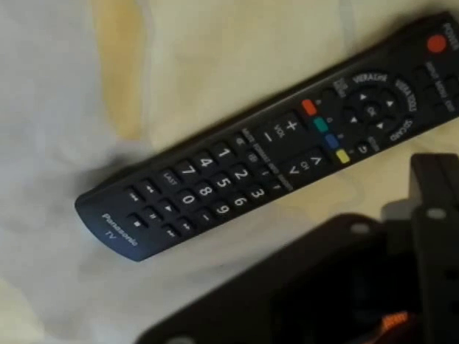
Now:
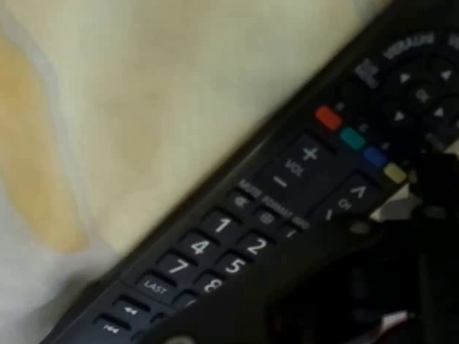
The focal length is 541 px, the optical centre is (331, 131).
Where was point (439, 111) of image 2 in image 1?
[380, 125]
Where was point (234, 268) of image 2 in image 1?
[223, 183]
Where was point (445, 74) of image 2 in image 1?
[389, 103]
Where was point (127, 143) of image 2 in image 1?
[183, 83]
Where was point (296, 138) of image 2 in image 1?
[285, 112]
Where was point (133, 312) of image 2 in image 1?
[151, 191]
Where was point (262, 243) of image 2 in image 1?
[245, 173]
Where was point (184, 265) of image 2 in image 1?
[192, 170]
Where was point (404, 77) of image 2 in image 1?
[362, 97]
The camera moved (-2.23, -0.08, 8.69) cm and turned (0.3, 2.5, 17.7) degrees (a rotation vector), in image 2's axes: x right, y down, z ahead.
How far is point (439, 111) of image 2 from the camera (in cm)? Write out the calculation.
Same point in image 1: (380, 125)
Lens distortion: small
Corrected for the turn = (380, 125) rotated by (-0.3, -2.5, -17.7) degrees = (353, 117)
Disparity in x = 353 - 439 = -86 px
Pixels from centre = 353 - 331 = 22 px
Depth = (focal length · move right - pixels from centre · move ahead) / disparity = (541 · (-2.23) - 22 · 8.69) / (-86) = (-1206.43 - 191.18) / (-86) = -1397.61 / (-86) = 16.3 cm
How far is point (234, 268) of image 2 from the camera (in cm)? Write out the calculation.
Same point in image 1: (223, 183)
Lens distortion: small
Corrected for the turn = (223, 183) rotated by (-0.3, -2.5, -17.7) degrees = (220, 221)
Disparity in y = 221 - 268 = -47 px
Pixels from centre = 221 - 131 = 90 px
Depth = (focal length · move down - pixels from centre · move ahead) / disparity = (541 · (-0.08) - 90 · 8.69) / (-47) = (-43.28 - 782.1) / (-47) = -825.38 / (-47) = 17.6 cm
